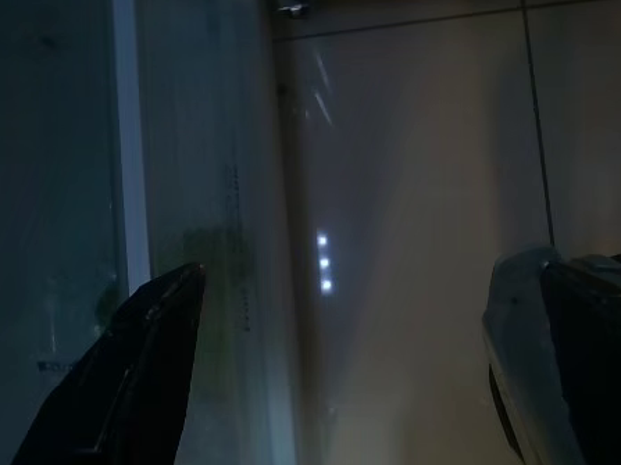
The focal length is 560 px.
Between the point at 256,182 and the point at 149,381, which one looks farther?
the point at 256,182

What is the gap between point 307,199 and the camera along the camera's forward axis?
21.72 inches

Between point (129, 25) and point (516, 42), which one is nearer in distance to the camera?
point (129, 25)

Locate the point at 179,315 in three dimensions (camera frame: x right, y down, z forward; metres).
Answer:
(-0.022, 0.014, 0.095)

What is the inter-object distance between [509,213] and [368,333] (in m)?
0.181

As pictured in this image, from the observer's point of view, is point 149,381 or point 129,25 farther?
point 129,25

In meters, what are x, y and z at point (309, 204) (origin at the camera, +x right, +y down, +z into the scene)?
(-0.001, -0.028, 0.551)

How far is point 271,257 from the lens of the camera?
0.493 m

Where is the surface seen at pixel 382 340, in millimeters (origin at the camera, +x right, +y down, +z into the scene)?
(70, 104, 535)

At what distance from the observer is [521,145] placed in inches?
21.36

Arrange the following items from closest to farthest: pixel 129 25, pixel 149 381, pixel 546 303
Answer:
pixel 149 381 < pixel 546 303 < pixel 129 25

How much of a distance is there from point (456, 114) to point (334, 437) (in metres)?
0.337

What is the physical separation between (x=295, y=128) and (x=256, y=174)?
0.104 m

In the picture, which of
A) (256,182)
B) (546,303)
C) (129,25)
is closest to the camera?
(546,303)

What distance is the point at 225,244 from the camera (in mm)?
396

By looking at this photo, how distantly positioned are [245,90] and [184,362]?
0.387m

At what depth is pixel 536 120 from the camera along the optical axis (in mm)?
547

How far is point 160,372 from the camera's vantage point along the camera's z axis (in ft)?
0.282

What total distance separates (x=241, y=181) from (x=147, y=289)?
346mm

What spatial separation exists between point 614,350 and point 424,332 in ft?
1.519

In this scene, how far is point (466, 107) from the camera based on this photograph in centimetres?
54.6

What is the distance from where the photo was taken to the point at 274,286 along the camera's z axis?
1.605ft

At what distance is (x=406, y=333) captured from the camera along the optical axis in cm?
53.3
